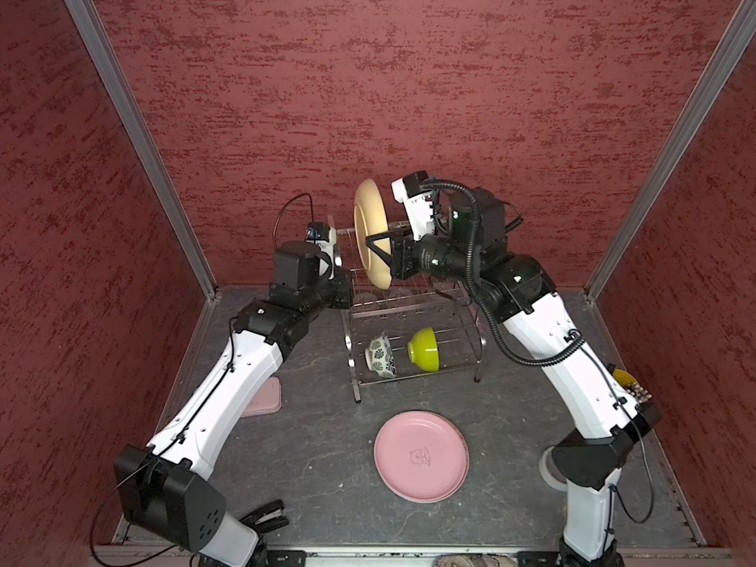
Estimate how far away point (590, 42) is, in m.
0.76
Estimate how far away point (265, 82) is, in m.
0.81
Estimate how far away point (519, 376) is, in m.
1.04
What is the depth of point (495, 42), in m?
0.75
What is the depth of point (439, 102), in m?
0.84
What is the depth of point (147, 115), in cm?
87.3
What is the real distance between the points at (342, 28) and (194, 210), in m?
0.58
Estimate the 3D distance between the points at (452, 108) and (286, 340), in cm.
62.9
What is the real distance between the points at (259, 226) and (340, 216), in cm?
22.4
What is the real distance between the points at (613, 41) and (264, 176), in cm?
77.9
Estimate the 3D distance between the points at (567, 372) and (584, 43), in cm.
67.3
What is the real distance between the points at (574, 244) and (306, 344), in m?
0.81
